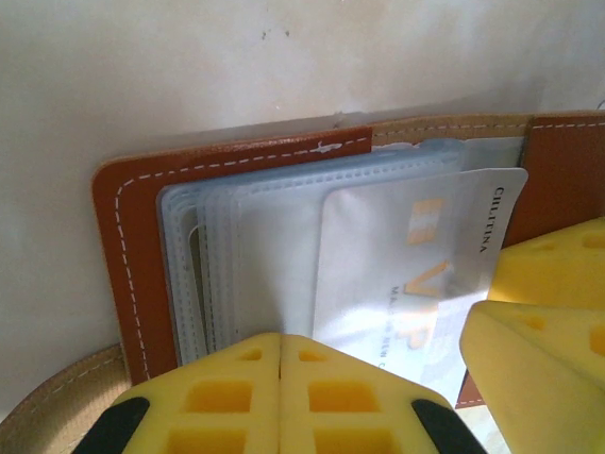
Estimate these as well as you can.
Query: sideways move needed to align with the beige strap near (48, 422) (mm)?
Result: For the beige strap near (48, 422): 46mm to the left.
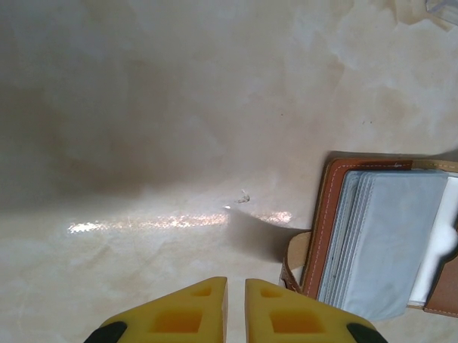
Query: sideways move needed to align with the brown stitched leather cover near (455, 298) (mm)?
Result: For the brown stitched leather cover near (455, 298): 145mm to the right.
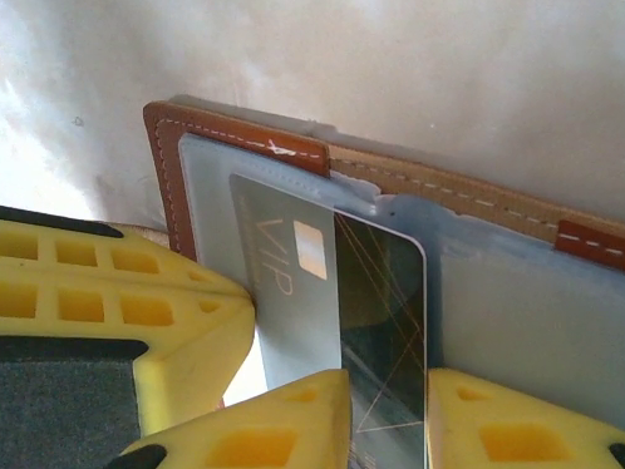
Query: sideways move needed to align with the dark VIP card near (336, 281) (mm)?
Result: For the dark VIP card near (336, 281): 10mm to the left.
